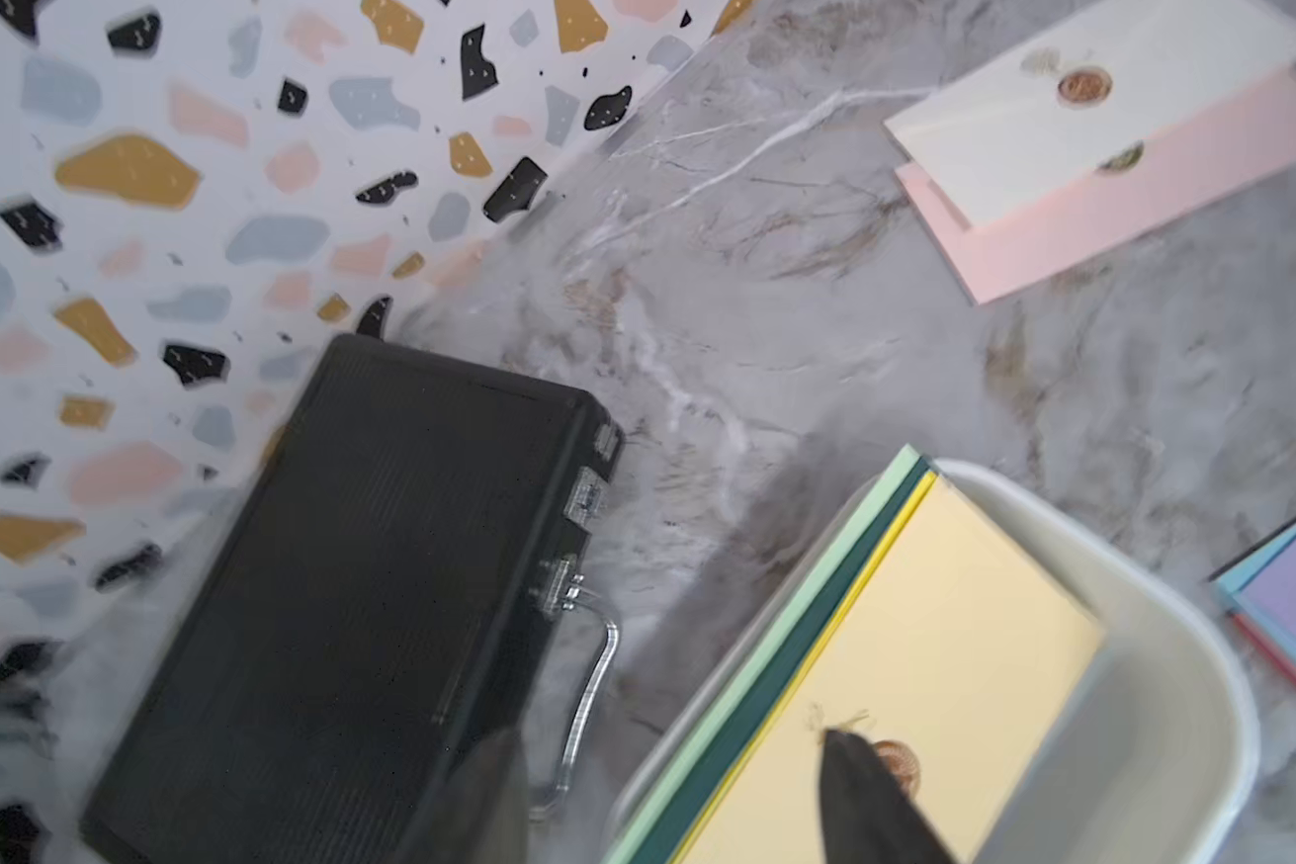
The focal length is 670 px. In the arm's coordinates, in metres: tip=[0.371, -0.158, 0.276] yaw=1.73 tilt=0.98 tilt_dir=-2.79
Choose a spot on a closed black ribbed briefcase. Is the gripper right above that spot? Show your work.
Closed black ribbed briefcase: at (353, 598)
Spot straight below the gripper: (827, 764)
Offset right in the image ≈ -0.233 m
Offset up in the image ≈ 0.075 m
Image right, in the arm's axes = (cos(yaw), sin(yaw)) = (cos(1.73), sin(1.73)) = (-0.159, 0.987)
Image up, in the arm's axes = (-sin(yaw), cos(yaw)) = (-0.987, -0.159)
Move = offset right * image right + offset up * image up = -0.233 * (-0.159, 0.987) + 0.075 * (-0.987, -0.159) = (-0.037, -0.242) m
New position = tip + move = (0.371, -0.158) + (-0.037, -0.242) = (0.334, -0.400) m
Length of the move = sqrt((-0.037)^2 + (-0.242)^2) = 0.245 m
Lined up (within 0.02 m)? 0.245 >= 0.02, so no
